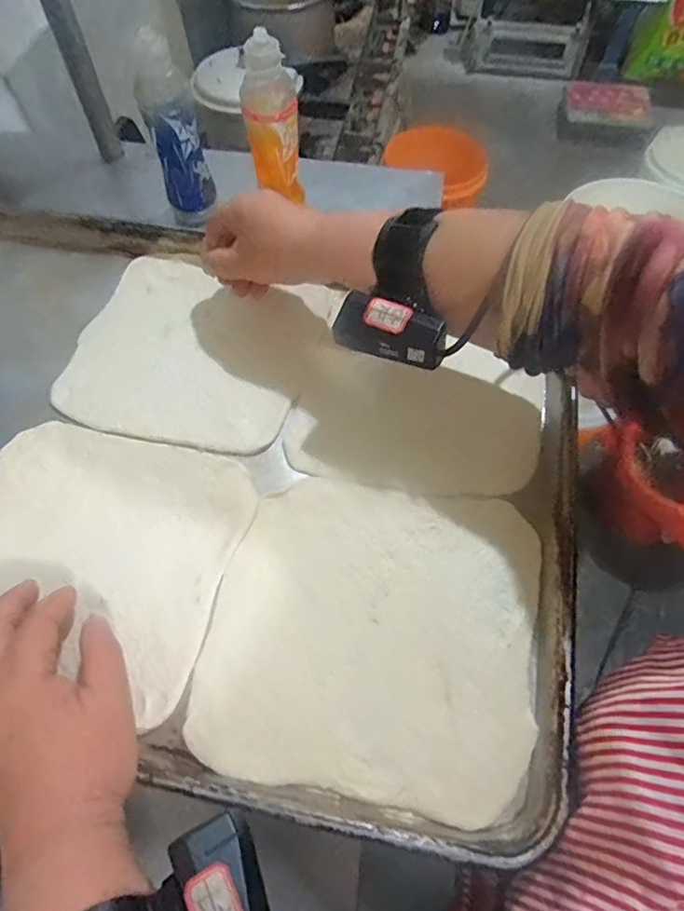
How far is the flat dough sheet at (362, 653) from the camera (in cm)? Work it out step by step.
Opposite edges: (195, 664), (532, 664)
Actual size ≈ 21.0 cm
Size in the image = 532 - 195 = 337 px
Focal length ≈ 540 px
Distance from the camera = focal length × actual size / size in the image = 540 × 21.0 / 337 = 33.6 cm
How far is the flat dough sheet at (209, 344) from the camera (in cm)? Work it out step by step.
Opposite edges: (81, 333), (303, 376)
Actual size ≈ 18.4 cm
Size in the image = √((303 - 81)² + (376 - 333)²) = 226 px
Distance from the camera = focal length × actual size / size in the image = 540 × 18.4 / 226 = 44.0 cm
